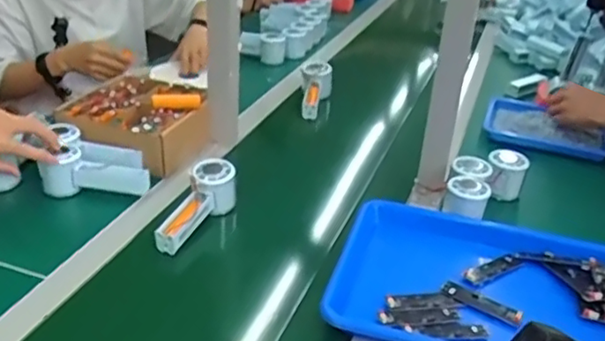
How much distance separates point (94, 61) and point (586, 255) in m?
0.878

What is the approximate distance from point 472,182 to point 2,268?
597mm

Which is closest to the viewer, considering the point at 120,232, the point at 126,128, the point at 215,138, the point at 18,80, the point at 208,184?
the point at 120,232

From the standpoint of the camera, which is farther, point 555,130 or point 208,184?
point 555,130

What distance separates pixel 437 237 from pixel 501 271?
9.6cm

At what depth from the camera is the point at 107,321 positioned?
882mm

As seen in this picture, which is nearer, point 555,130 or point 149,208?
point 149,208

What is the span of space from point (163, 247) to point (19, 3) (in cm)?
72.6

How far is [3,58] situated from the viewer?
1.239 m

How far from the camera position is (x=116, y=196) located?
868 millimetres

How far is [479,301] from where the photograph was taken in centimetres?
69.7

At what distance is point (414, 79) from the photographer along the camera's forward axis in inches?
99.67

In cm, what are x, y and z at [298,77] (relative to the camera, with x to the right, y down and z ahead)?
(-0.7, -17.2, 114.1)

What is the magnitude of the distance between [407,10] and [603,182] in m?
1.537

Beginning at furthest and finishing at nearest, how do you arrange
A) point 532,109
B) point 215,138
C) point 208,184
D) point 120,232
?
point 532,109 → point 215,138 → point 208,184 → point 120,232

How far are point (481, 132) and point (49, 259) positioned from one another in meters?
0.723

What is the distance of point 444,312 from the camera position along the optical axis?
67.7cm

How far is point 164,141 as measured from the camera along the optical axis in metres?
0.891

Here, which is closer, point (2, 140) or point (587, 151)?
point (2, 140)

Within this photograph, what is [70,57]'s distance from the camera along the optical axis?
114.3cm

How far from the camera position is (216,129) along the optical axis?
98.7cm

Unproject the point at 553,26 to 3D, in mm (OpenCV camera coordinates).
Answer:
(606, -346, 1488)

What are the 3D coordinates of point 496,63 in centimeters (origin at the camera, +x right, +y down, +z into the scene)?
(44.5, -24.5, 141.2)
